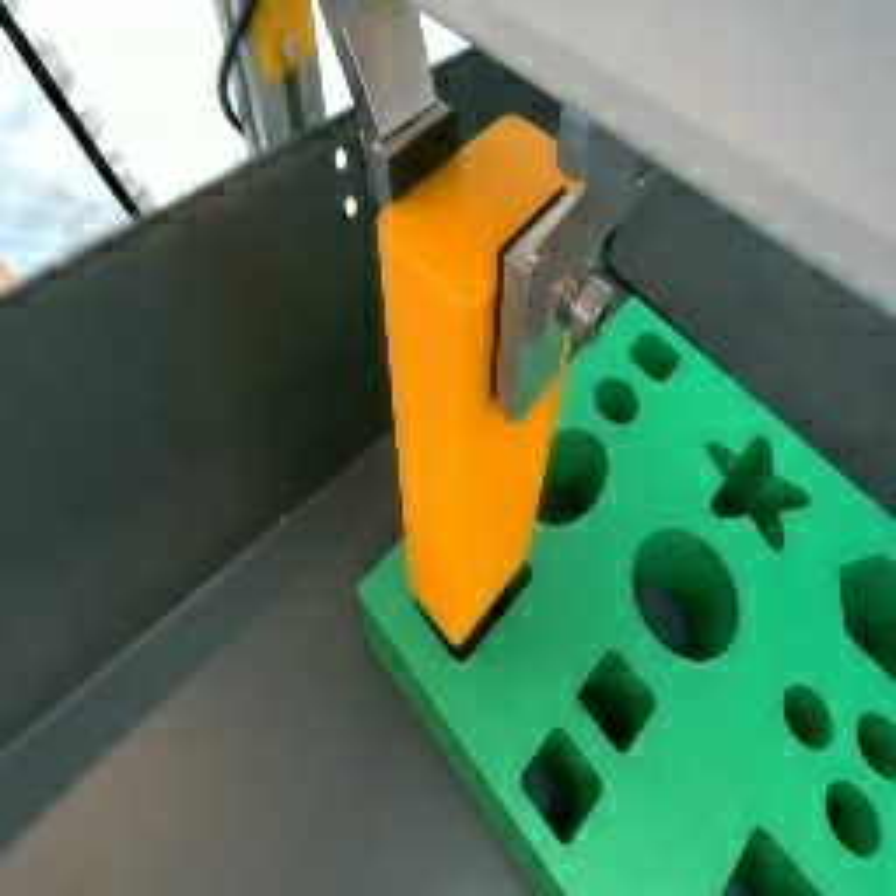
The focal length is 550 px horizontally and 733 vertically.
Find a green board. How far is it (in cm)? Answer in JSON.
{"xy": [687, 687], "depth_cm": 24.5}
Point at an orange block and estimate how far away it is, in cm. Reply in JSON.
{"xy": [470, 477], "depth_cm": 15.7}
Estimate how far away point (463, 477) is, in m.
0.155
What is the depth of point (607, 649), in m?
0.252
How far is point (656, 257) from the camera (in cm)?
40.9
